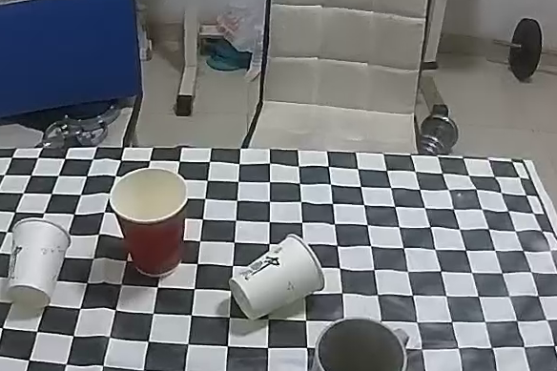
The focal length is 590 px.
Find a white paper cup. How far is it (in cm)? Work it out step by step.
Location: (286, 271)
Edge pixels: (234, 297), (316, 257)
Size in pixels = sqrt((316 - 234)^2 + (297 - 257)^2) = 91 px
Physical size: about 9.7 cm
Distance from the camera = focal length * physical size / size in pixels = 590 * 9.7 / 91 = 62.9 cm
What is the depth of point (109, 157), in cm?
85.4
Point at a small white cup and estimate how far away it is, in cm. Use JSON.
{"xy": [43, 245], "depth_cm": 65.0}
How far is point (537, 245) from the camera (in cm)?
72.8
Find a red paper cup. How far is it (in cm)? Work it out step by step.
Location: (149, 202)
Edge pixels: (141, 271), (151, 168)
Size in pixels = sqrt((151 - 141)^2 + (271 - 168)^2) = 103 px
Physical size: about 11.8 cm
Distance from the camera = focal length * physical size / size in pixels = 590 * 11.8 / 103 = 67.6 cm
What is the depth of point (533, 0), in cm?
237.1
